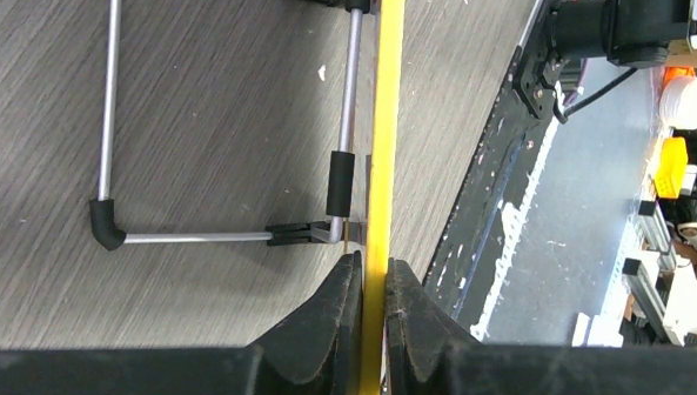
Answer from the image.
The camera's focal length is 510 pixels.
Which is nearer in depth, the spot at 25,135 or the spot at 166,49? the spot at 25,135
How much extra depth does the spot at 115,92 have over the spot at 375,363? Roughly 5.2 inches farther from the camera.
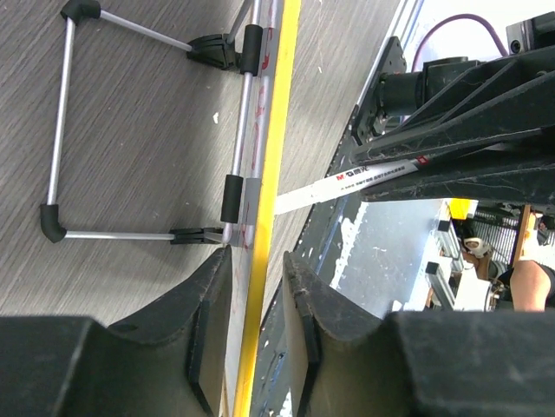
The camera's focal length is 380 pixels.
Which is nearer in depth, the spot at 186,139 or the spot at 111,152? the spot at 111,152
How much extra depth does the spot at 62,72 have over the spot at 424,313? Roughly 7.8 inches farther from the camera.
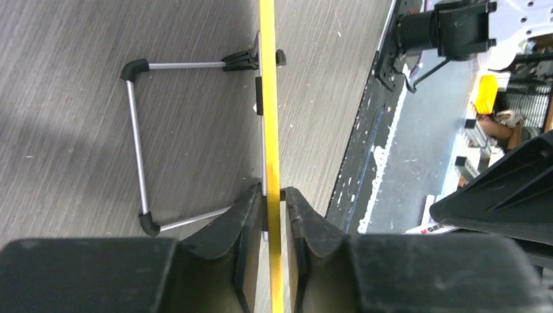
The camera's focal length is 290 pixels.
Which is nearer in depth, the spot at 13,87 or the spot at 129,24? the spot at 13,87
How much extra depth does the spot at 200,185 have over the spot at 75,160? Roughly 3.0 inches farther from the camera.
